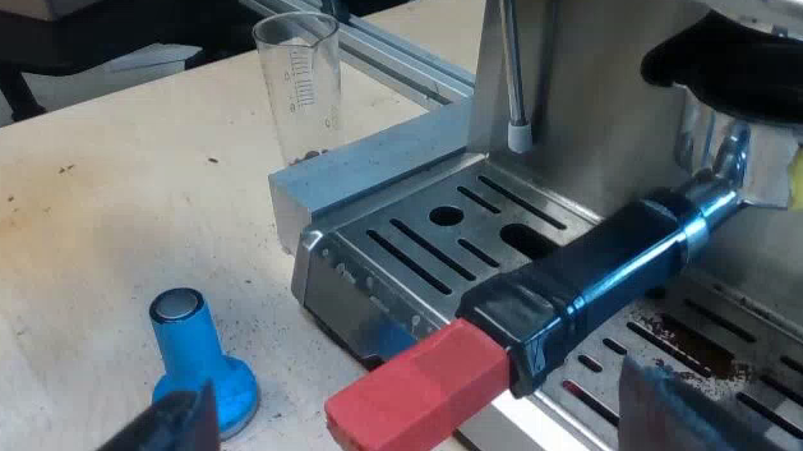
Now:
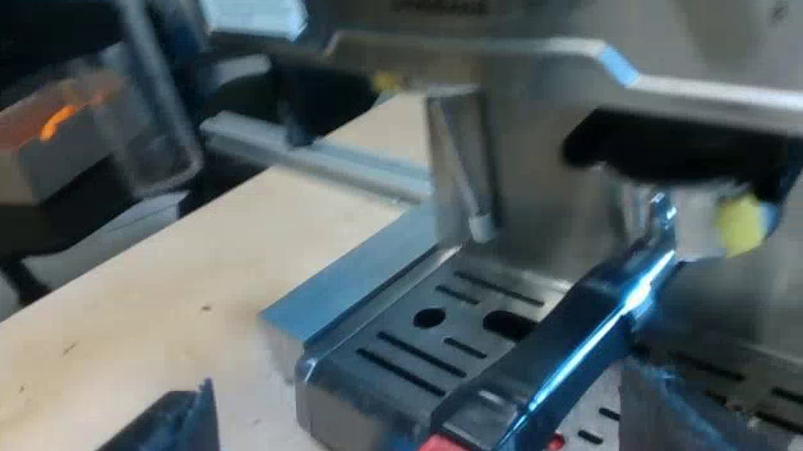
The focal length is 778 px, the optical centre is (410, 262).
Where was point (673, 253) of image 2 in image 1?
[736, 193]
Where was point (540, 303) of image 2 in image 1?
[562, 226]
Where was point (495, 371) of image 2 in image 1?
[534, 270]
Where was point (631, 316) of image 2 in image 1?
[685, 243]
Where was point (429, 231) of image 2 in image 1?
[460, 132]
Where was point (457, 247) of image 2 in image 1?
[485, 154]
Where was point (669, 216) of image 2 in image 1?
[743, 154]
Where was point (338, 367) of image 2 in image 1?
[345, 243]
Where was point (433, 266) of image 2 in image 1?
[458, 167]
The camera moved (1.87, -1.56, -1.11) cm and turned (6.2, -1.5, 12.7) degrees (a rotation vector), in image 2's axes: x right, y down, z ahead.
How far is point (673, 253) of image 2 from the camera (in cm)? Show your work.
In image 1: (736, 193)
Lens distortion: small
With the camera's turn undone = (736, 193) rotated by (-6.2, 1.5, -12.7) degrees = (743, 204)
Disparity in x = 743 − 673 = 70 px
Pixels from centre = 743 − 410 = 333 px
Depth = (focal length × move right − pixels from centre × move ahead) ÷ disparity = (778 × 1.87 − 333 × (-1.11)) ÷ 70 = (1454.86 − (-369.63)) ÷ 70 = 1824.49 ÷ 70 = 26.1 cm
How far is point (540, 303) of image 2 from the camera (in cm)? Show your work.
In image 1: (562, 226)
Lens distortion: small
With the camera's turn undone = (562, 226) rotated by (-6.2, 1.5, -12.7) degrees = (580, 275)
Disparity in x = 580 − 540 = 40 px
Pixels from centre = 580 − 410 = 170 px
Depth = (focal length × move right − pixels from centre × move ahead) ÷ disparity = (778 × 1.87 − 170 × (-1.11)) ÷ 40 = (1454.86 − (-188.7)) ÷ 40 = 1643.56 ÷ 40 = 41.1 cm
